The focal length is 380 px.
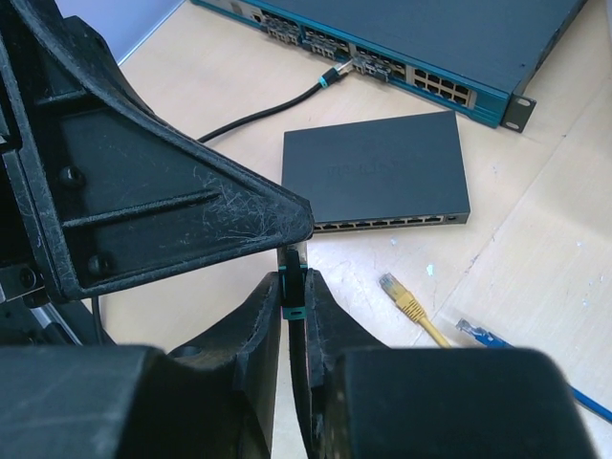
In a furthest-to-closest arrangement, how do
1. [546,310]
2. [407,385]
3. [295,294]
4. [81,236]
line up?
[546,310], [295,294], [81,236], [407,385]

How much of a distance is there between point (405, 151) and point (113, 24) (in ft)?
1.503

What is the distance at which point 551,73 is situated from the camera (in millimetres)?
346

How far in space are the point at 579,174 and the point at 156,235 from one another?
332 millimetres

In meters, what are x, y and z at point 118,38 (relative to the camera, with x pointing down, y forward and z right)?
(-0.275, 0.531, -0.270)

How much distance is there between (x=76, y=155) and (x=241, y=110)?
318mm

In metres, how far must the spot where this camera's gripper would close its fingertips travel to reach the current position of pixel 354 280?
0.179

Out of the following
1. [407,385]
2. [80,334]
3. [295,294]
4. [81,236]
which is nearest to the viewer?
[407,385]

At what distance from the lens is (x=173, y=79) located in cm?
46.7

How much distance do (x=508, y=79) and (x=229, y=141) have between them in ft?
0.889

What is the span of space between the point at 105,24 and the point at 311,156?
389mm

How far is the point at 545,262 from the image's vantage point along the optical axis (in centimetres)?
29.0

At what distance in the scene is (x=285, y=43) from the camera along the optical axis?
17.42 inches

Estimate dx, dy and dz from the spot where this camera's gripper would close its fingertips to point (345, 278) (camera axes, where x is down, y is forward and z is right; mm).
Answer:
(21, 174, 37)

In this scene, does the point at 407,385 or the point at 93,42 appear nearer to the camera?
the point at 407,385

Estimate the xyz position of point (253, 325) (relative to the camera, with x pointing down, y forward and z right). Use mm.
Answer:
(23, 91, -13)

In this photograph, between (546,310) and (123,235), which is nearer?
(123,235)

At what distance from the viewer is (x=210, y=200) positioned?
0.130 m

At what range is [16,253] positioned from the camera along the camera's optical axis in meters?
0.119

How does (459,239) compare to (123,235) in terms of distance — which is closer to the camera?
(123,235)

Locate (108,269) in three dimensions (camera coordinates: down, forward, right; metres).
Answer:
(0.012, 0.127, -0.067)

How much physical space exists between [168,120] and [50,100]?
13.79 inches

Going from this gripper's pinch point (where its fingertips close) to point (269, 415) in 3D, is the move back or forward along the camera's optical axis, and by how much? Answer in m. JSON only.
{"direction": "back", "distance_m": 0.050}

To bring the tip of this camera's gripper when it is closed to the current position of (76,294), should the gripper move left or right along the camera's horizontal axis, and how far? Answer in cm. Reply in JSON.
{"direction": "left", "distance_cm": 6.6}

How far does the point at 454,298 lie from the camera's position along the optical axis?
296 millimetres

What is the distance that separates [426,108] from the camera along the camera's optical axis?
365 mm

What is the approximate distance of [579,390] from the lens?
25.5 cm
